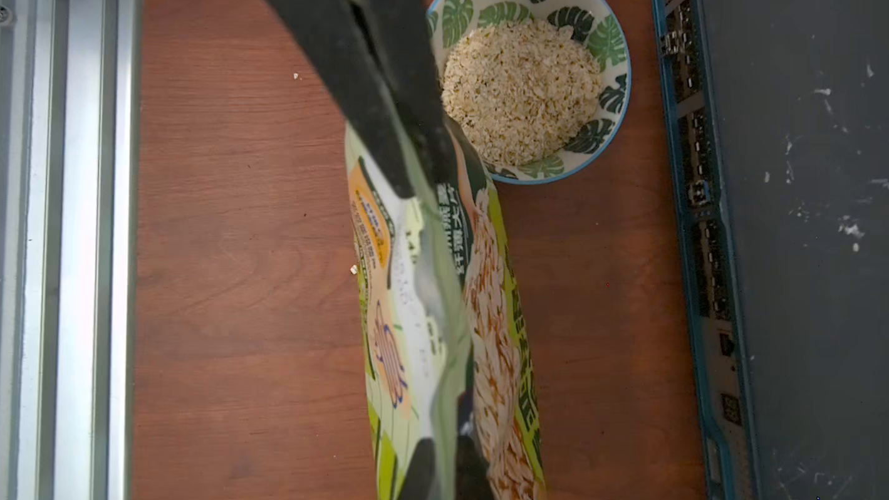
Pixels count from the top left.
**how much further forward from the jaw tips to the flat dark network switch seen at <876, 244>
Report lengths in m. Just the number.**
0.166

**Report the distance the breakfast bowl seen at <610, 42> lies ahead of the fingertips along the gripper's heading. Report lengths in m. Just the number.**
0.204

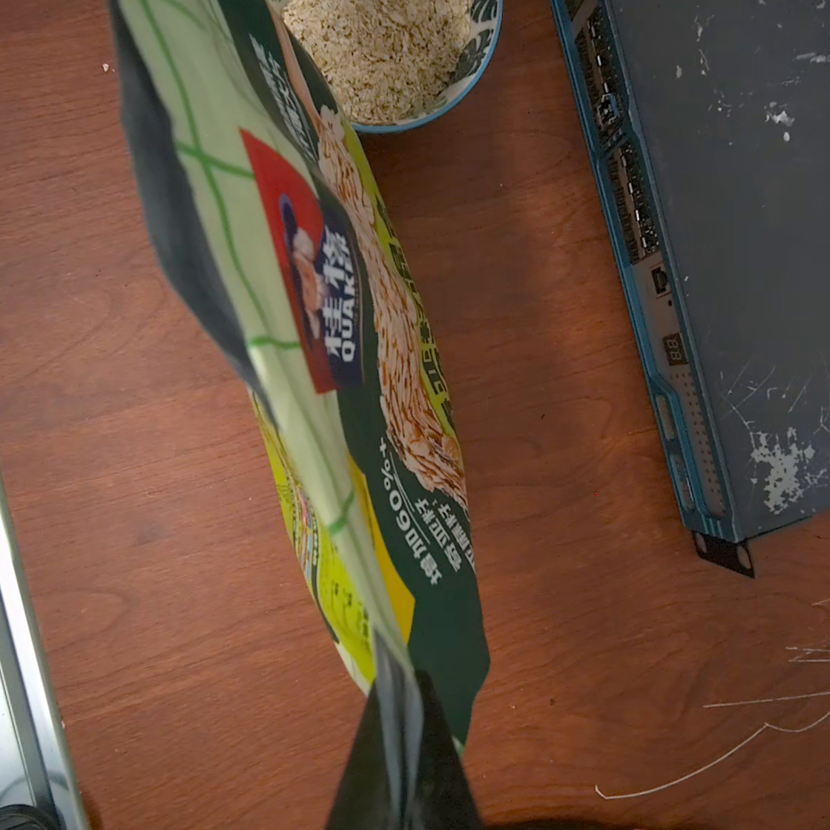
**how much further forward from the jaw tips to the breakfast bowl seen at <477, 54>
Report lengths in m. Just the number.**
0.224

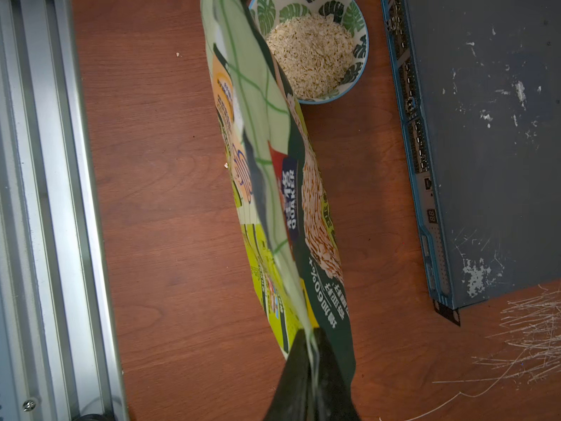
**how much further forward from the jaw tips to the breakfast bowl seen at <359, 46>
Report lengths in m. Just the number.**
0.229

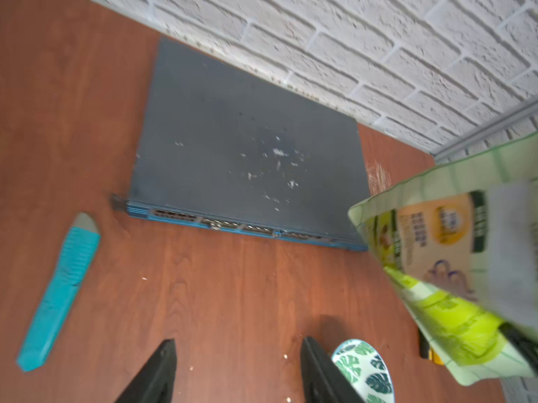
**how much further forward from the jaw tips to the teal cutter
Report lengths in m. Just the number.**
0.133

